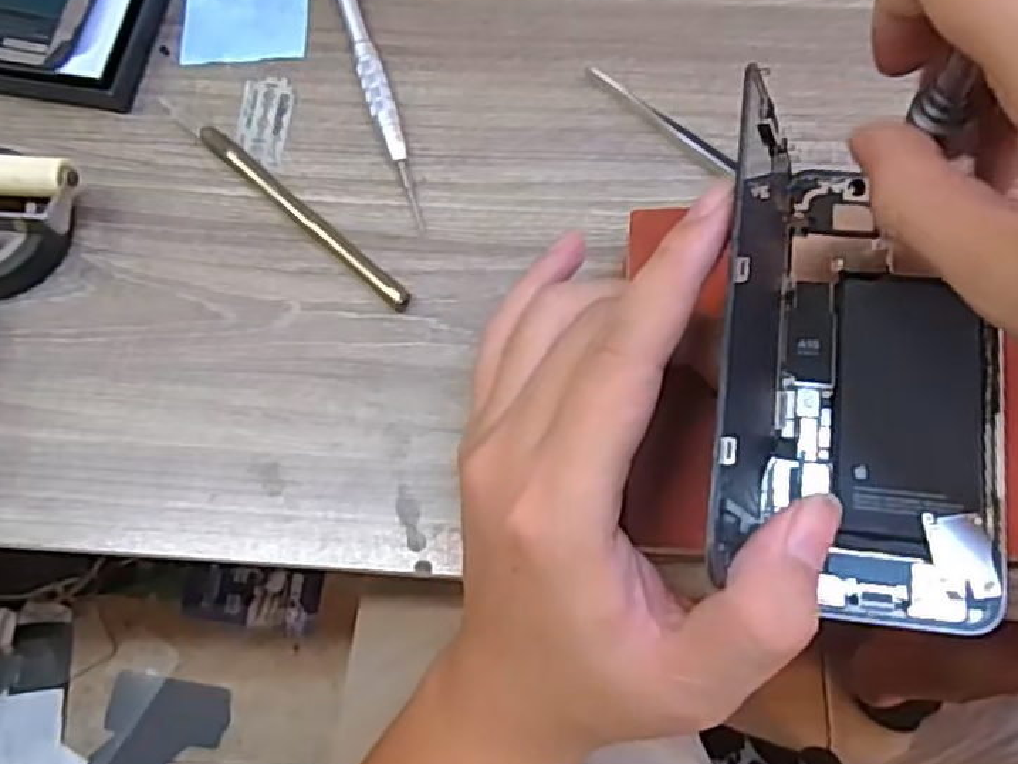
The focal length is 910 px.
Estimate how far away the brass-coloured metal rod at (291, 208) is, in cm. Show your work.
Endpoints: (200, 127), (409, 308)
Actual span ≈ 10.9 cm
Apparent span = √((409 - 200)² + (308 - 127)²) = 276 px
Distance = focal length × actual span / apparent span = 910 × 10.9 / 276 = 35.9 cm
